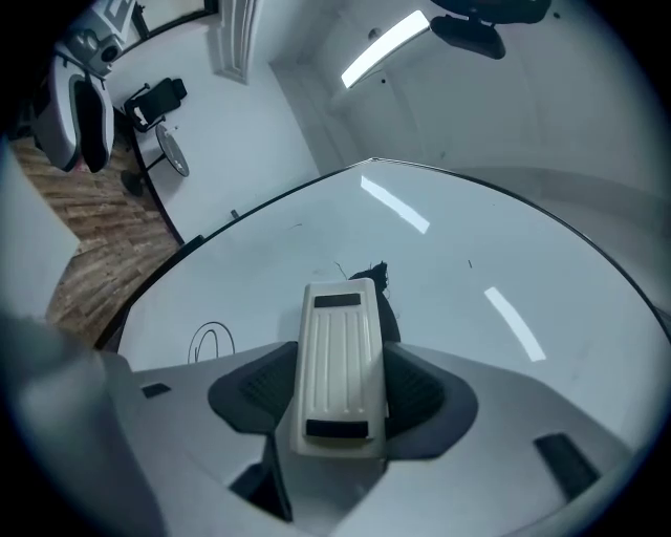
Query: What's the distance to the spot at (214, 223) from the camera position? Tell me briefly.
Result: Approximately 6.0 feet.
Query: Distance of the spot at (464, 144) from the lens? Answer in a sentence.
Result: It's 3.8 feet away.
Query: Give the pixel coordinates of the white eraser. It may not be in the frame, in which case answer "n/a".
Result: (336, 346)
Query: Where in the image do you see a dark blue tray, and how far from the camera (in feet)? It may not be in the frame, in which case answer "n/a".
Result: n/a
